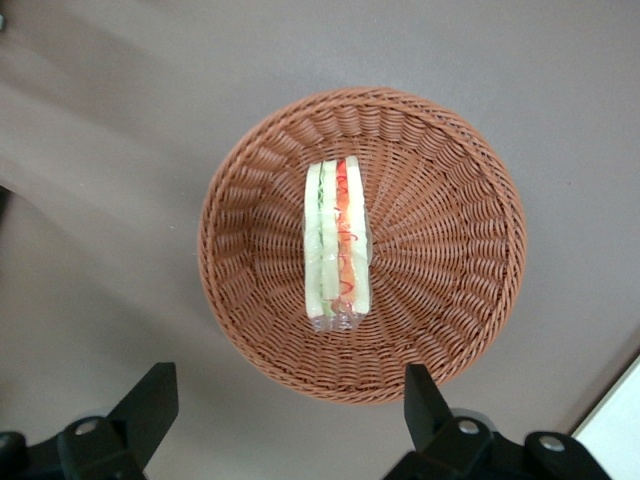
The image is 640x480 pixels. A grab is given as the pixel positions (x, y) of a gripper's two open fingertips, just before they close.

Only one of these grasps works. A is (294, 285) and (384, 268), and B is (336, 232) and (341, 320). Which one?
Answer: A

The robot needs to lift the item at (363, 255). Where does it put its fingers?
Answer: [[295, 277], [381, 266]]

